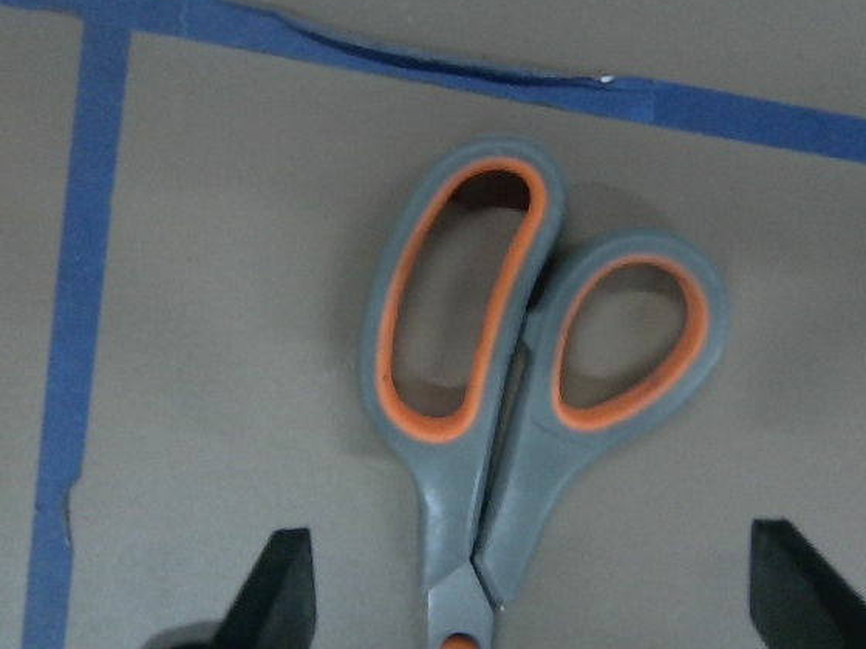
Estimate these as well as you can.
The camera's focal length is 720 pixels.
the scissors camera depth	16.5 centimeters.
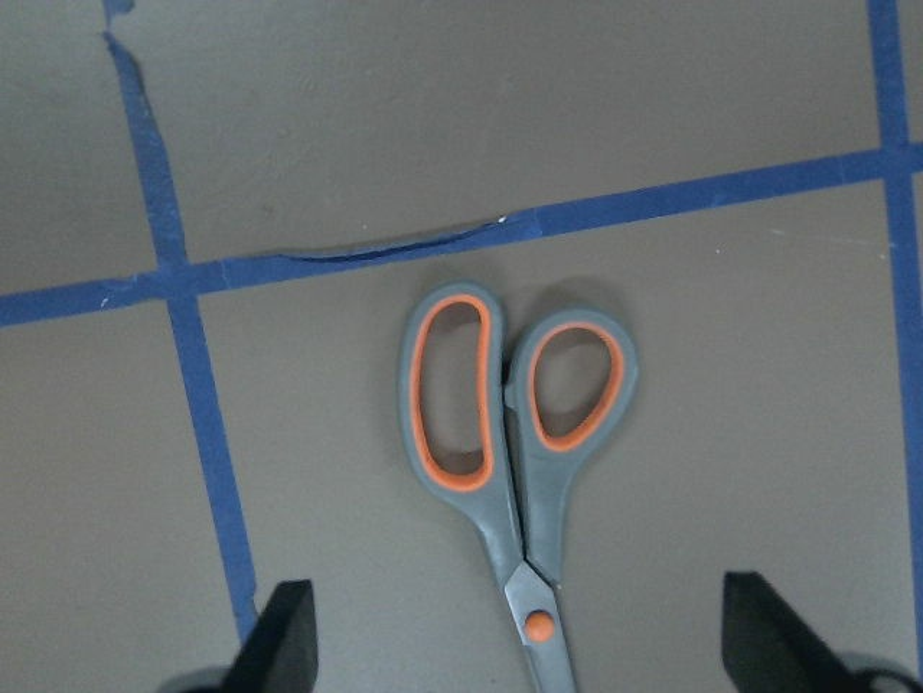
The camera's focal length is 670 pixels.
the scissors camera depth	22.3 centimeters.
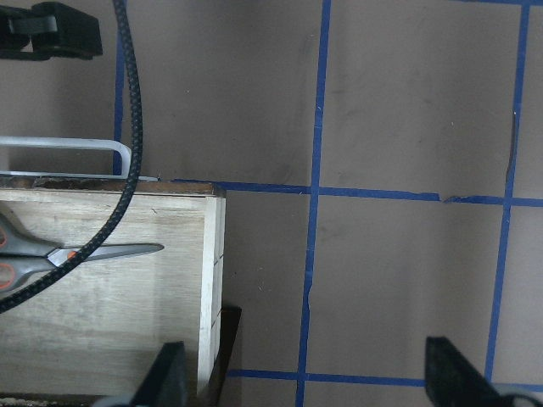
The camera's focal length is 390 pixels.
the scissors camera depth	36.0 centimeters.
